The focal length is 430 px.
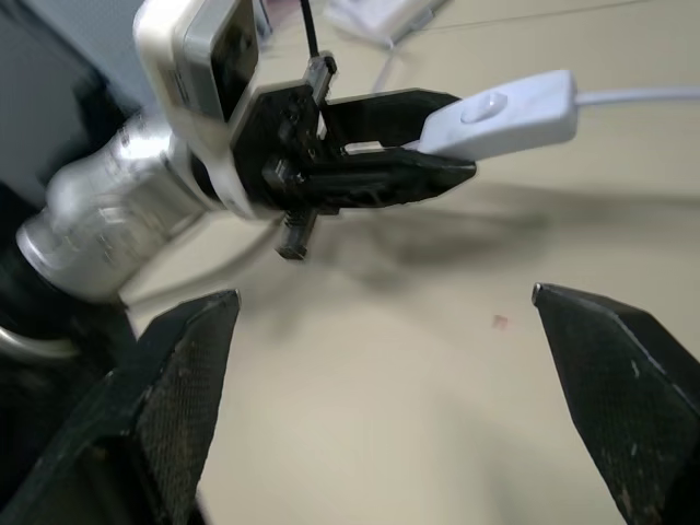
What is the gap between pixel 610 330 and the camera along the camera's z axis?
0.074 m

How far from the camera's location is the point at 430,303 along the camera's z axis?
219mm

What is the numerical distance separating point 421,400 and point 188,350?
0.137 metres

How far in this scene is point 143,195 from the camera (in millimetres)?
229

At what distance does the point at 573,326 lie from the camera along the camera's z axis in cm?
8.7

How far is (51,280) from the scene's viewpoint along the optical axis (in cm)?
24.4

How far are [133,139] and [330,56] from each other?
11.1 cm

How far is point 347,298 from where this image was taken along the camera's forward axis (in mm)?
251

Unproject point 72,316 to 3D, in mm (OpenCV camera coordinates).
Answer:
(-170, 34, 267)

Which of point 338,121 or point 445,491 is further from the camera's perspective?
point 338,121

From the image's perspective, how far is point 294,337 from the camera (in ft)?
0.834

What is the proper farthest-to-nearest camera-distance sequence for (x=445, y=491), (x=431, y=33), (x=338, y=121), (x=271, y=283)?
(x=431, y=33)
(x=271, y=283)
(x=338, y=121)
(x=445, y=491)

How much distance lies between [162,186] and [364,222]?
12.3 cm

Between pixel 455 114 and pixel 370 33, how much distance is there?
0.315 m

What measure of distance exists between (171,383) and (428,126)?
6.33 inches

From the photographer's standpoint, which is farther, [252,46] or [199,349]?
[252,46]

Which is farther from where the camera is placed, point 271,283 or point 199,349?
point 271,283

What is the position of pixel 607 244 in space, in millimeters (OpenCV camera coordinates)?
(115, -8, 187)

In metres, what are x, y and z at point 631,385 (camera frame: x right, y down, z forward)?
(0.046, 0.020, 0.068)

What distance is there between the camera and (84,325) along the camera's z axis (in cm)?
27.6

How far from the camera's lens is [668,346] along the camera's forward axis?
67 millimetres

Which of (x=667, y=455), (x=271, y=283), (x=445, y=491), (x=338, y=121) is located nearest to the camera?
(x=667, y=455)

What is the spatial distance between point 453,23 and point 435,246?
257 mm
